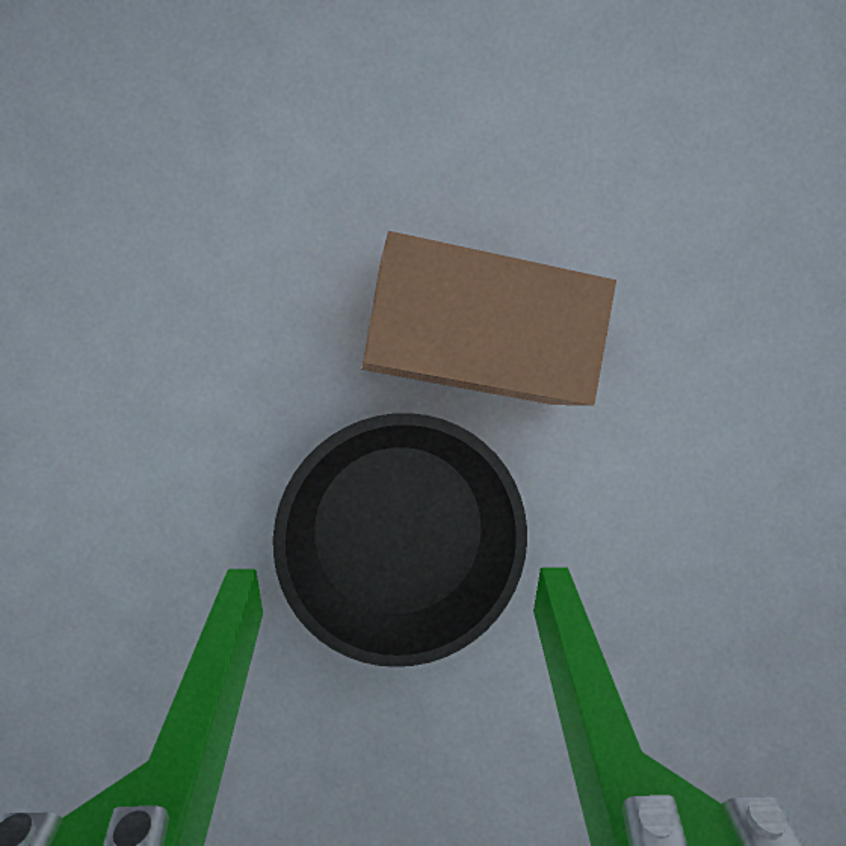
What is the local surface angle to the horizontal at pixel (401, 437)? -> about 57°
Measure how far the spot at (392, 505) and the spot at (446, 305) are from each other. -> about 2.1 inches
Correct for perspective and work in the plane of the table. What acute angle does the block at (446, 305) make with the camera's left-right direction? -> about 10°
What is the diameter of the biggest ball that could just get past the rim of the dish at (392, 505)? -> about 2.2 inches
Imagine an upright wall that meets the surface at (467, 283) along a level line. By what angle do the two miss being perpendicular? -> about 0°
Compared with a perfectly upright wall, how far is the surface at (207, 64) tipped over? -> about 90°
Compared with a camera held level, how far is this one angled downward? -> about 82°
